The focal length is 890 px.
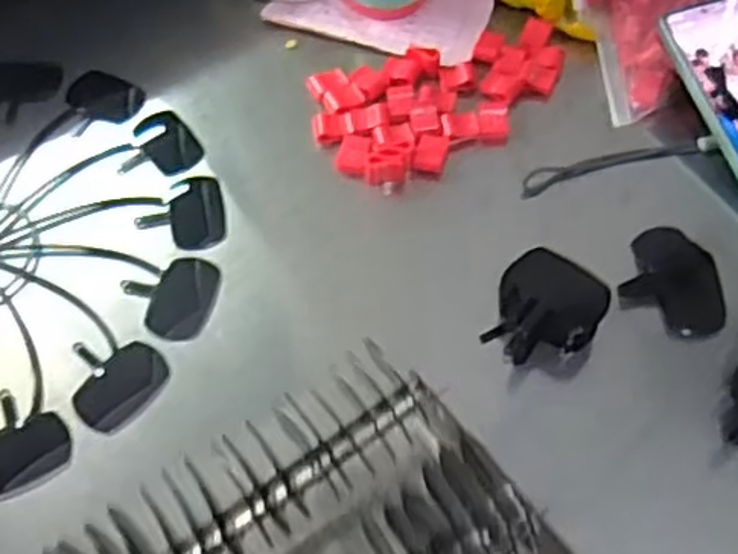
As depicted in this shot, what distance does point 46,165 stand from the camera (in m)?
0.654

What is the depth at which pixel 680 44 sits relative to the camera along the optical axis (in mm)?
607

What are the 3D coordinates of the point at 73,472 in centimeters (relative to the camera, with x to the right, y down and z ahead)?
(-17.2, 11.2, 54.5)

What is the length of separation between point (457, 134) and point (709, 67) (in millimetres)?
183

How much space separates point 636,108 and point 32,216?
435 mm

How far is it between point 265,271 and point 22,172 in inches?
7.98

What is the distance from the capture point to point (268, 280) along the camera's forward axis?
59.3cm

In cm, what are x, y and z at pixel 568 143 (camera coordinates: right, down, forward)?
(14.6, -9.8, 64.2)

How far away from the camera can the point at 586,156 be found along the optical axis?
2.092ft

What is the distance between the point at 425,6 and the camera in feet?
2.347

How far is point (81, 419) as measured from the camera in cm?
55.7

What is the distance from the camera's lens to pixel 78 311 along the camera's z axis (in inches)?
23.33

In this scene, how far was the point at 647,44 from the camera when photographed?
63.2 cm

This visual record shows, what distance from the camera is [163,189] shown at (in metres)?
0.638

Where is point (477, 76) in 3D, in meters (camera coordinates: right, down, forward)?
(0.082, -0.152, 0.659)

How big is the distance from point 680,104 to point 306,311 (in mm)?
307
